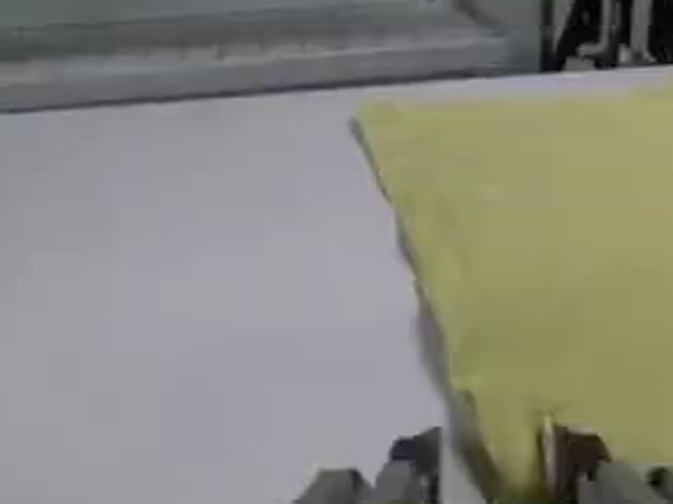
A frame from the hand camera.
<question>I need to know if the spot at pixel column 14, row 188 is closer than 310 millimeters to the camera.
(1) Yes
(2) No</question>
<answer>2</answer>
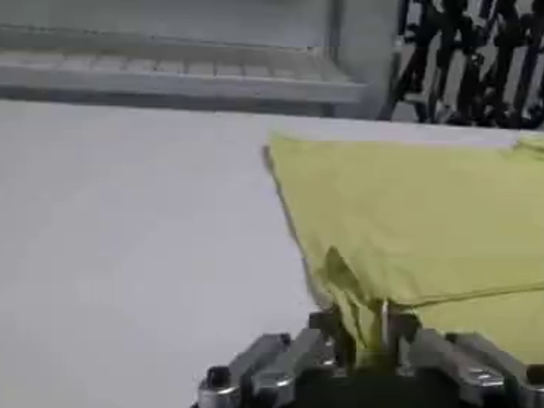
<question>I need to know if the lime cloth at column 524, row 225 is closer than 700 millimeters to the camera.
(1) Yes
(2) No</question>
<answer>1</answer>
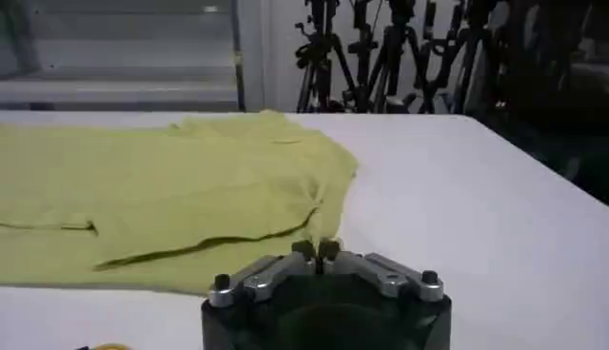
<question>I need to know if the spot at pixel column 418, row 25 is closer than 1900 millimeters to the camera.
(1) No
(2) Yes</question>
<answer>2</answer>
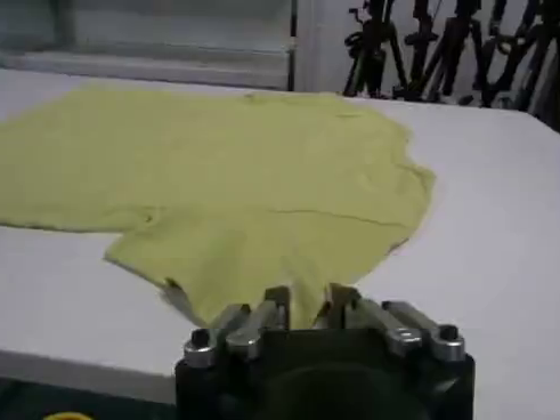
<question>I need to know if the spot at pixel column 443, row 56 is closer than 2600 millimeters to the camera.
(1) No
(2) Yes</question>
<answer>2</answer>
